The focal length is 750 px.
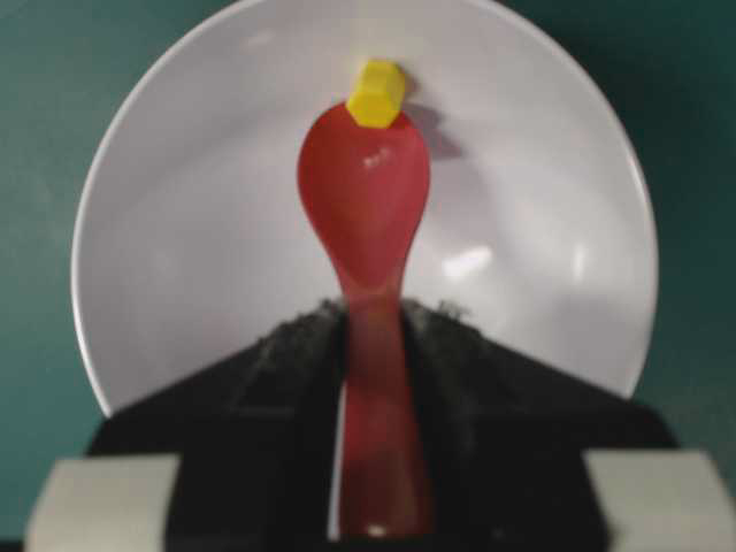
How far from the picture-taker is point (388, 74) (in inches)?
7.84

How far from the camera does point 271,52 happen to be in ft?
0.700

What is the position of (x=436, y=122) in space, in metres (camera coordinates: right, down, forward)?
(0.023, -0.051, 0.232)

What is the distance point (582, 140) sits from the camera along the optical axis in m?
0.197

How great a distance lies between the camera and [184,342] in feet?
0.772

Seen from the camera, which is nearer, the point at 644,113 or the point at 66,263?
the point at 644,113

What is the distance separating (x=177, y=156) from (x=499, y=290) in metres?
0.108

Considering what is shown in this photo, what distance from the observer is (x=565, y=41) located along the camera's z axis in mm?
235

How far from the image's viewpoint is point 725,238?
22.8 centimetres

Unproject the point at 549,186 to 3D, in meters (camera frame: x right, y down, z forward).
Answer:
(0.054, -0.029, 0.218)

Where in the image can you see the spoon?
(366, 207)

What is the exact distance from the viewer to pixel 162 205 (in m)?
0.232

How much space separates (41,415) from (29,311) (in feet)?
0.132

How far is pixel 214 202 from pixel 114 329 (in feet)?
0.174

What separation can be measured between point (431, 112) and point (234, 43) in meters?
0.063

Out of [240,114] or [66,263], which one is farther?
[66,263]

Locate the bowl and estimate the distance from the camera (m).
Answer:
[174,230], 0.237 m

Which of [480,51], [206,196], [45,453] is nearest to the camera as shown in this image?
[480,51]

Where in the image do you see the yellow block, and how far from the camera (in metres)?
(376, 93), 0.190 metres

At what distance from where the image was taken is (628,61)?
23.1 cm
